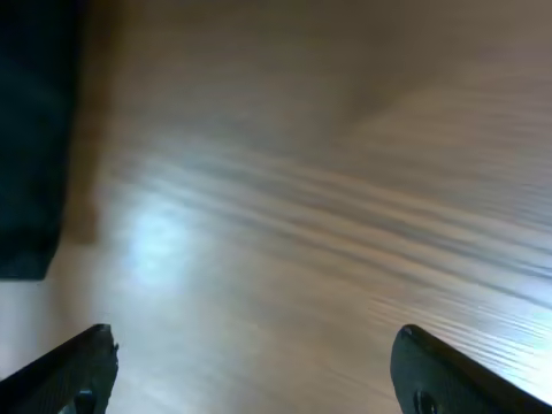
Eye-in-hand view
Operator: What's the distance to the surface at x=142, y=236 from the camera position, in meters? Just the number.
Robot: 0.222
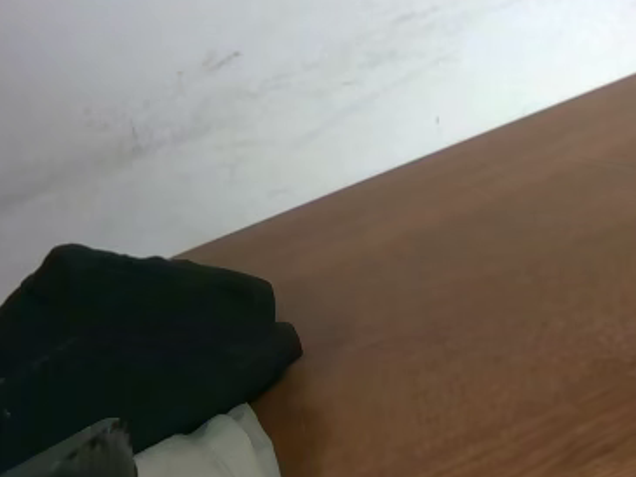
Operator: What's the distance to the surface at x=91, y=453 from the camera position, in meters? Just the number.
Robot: 0.089
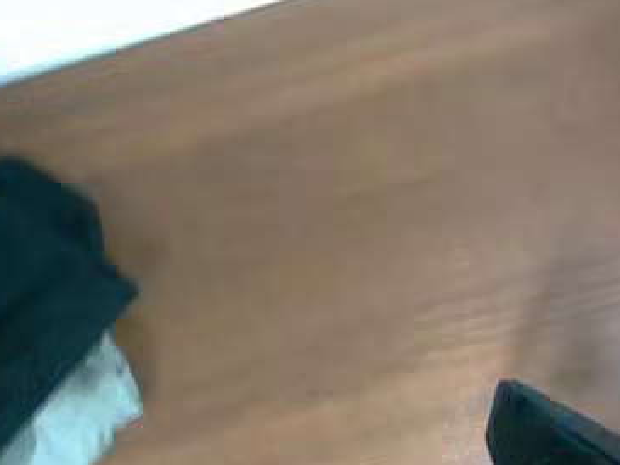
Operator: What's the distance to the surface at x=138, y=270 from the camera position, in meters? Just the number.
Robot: 0.514
